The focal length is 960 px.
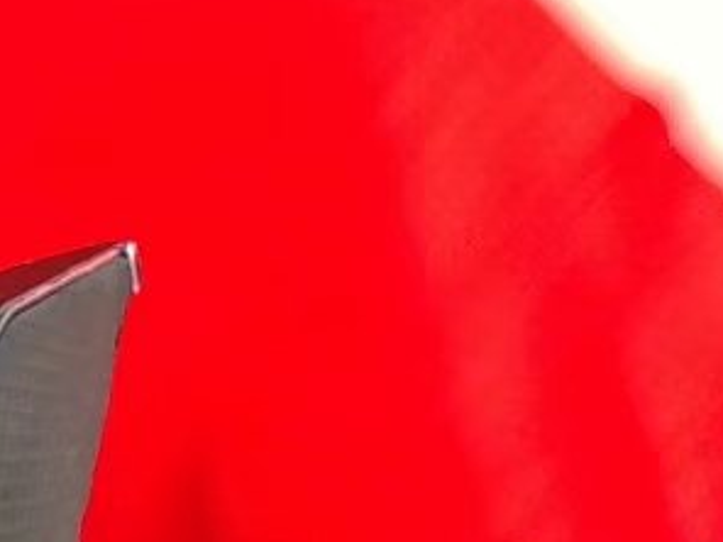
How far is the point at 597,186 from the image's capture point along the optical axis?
0.608 feet

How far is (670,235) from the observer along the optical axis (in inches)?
7.09

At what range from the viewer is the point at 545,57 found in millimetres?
197

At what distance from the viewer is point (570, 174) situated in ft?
0.61

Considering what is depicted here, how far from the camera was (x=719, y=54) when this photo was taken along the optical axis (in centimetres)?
20.0

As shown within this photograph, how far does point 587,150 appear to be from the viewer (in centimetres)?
18.8

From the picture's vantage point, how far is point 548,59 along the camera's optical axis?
19.6cm

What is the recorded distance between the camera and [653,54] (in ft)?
0.67

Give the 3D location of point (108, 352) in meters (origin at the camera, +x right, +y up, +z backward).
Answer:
(-0.025, -0.008, -0.099)

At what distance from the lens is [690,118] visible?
0.20m
